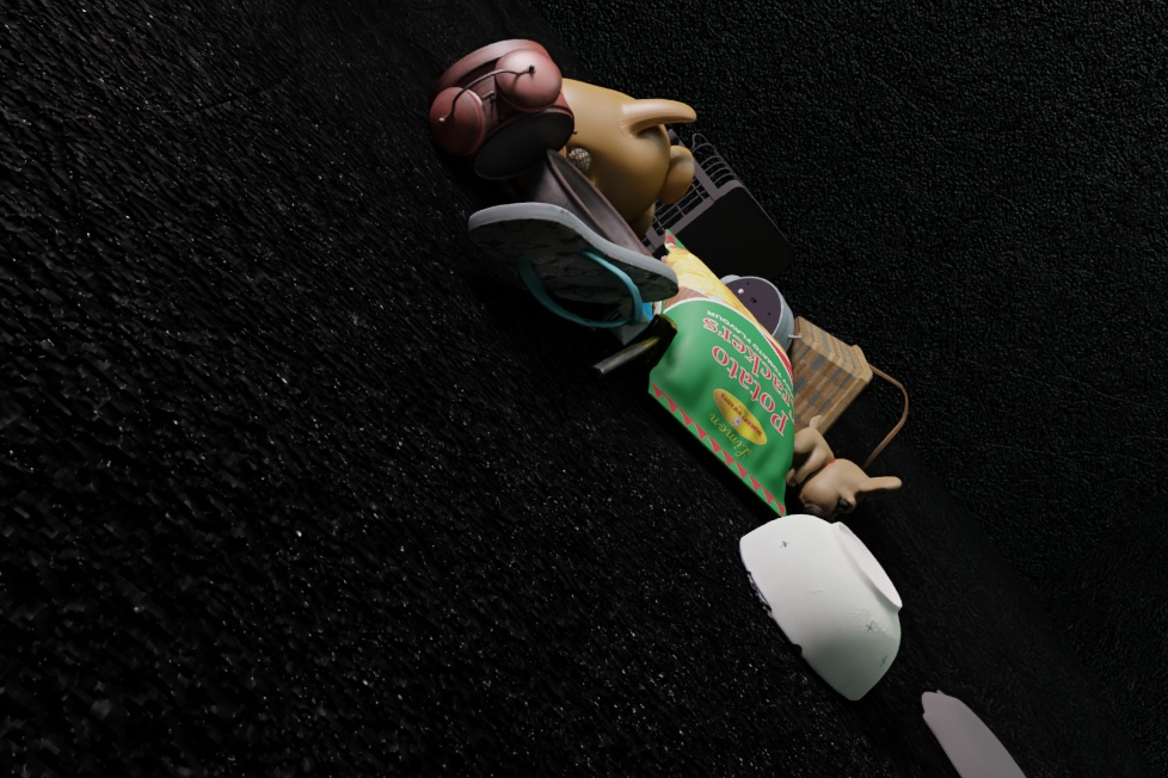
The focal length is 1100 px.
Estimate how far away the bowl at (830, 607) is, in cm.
85.5
